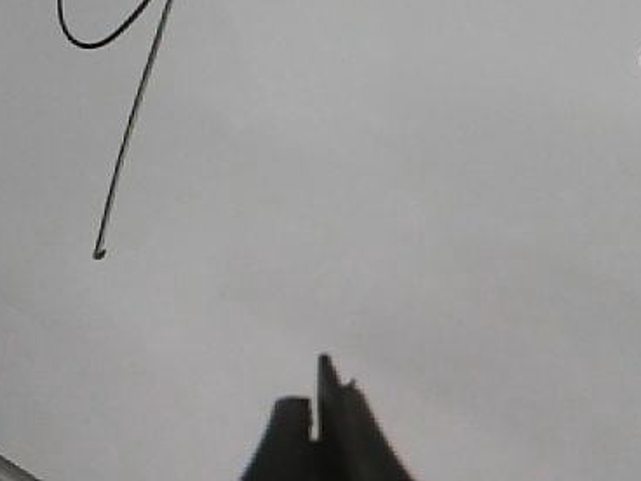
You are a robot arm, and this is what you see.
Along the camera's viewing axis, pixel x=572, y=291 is 32 centimetres out.
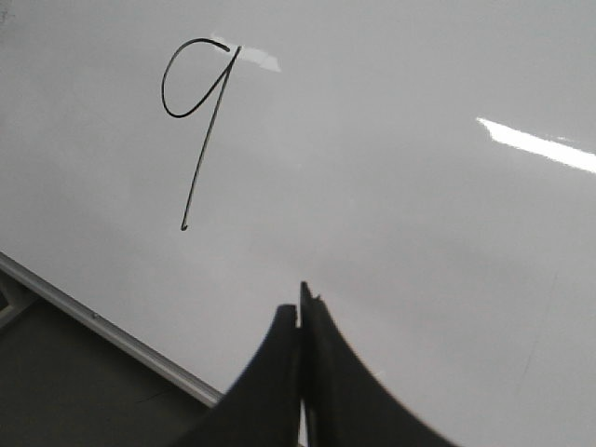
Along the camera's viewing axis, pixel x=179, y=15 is 39 centimetres out.
